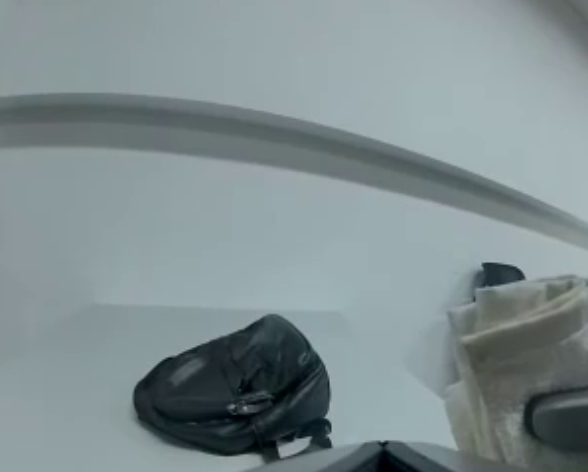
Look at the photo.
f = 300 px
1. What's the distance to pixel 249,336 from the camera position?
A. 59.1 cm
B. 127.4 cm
A
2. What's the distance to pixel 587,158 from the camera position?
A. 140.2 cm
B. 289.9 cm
A
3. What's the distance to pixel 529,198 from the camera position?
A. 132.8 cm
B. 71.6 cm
A
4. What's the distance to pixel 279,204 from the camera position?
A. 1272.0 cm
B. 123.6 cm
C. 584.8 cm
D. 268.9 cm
B
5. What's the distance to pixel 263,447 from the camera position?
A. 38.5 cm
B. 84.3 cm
A
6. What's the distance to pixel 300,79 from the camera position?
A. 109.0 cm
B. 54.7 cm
A
